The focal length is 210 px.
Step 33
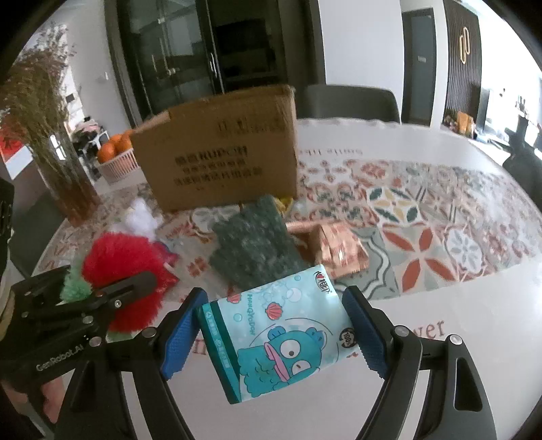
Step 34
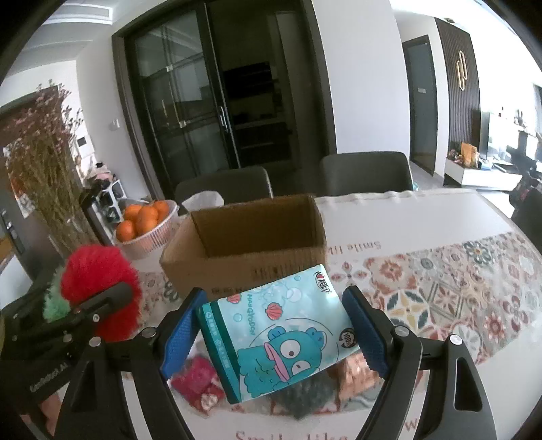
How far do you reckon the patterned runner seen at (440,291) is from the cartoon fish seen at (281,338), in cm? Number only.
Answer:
38.2
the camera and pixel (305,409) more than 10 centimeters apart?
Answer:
Yep
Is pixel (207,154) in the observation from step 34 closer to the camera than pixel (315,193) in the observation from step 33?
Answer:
Nope
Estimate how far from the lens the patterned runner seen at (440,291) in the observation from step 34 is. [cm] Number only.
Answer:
29.3
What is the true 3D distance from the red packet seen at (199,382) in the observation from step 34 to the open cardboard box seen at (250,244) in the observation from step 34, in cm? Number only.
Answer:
27.5
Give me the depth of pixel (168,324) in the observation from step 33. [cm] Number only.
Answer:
7.7
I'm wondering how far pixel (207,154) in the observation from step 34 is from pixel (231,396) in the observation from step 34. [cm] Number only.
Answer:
168.5
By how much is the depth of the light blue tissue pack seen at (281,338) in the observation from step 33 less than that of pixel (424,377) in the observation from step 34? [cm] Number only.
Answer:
10.1
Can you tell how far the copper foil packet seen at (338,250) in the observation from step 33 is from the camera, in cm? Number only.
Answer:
20.5
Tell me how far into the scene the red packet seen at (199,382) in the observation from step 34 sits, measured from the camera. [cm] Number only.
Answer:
23.5
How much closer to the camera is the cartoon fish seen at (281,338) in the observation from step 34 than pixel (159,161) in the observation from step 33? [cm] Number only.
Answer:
16.9
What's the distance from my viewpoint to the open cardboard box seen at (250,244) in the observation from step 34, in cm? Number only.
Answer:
41.5
